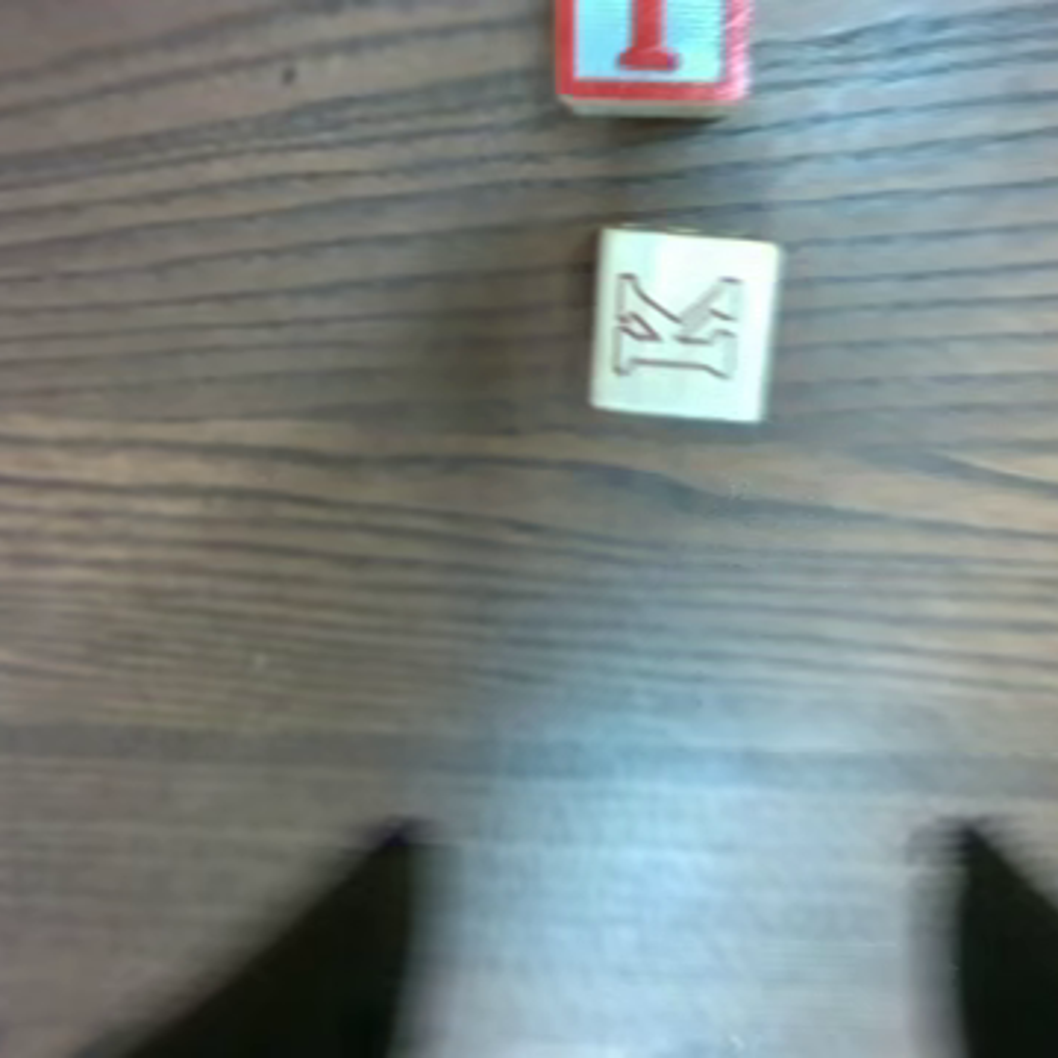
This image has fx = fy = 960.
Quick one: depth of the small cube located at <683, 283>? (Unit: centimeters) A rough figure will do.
16 centimeters.
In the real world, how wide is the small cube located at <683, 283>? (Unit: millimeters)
29 millimeters.
